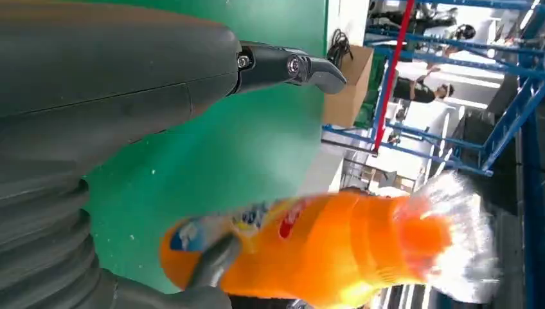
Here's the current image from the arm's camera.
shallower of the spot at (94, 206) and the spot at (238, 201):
The spot at (94, 206).
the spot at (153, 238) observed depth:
409 millimetres.
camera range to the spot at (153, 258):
423 millimetres.
